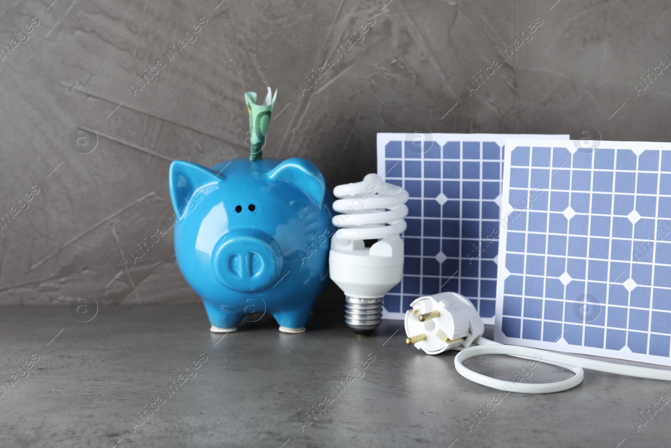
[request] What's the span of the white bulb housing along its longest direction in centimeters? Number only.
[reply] 12.1
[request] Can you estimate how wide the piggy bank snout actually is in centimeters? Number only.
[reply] 5.2
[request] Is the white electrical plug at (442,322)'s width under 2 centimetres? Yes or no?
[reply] no
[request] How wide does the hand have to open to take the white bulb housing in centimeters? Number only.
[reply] 5.4
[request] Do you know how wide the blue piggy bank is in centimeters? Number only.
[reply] 12.8
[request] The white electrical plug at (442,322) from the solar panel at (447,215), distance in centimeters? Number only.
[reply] 11.2
